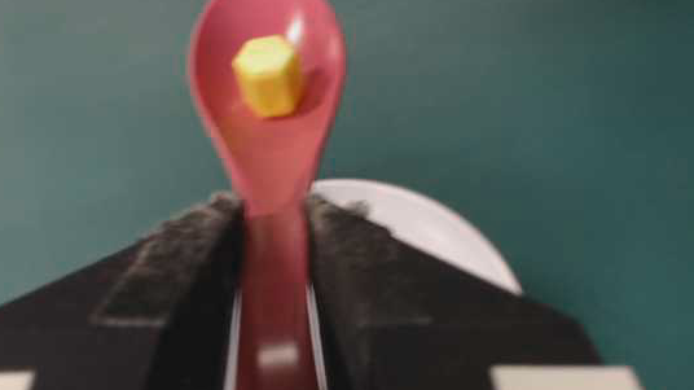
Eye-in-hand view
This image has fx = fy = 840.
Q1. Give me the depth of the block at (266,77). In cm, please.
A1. 18.8

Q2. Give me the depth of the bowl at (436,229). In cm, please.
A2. 35.9

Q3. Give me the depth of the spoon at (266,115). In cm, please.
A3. 19.7

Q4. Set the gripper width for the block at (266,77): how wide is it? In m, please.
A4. 0.014

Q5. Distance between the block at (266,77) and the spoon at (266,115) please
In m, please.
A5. 0.012

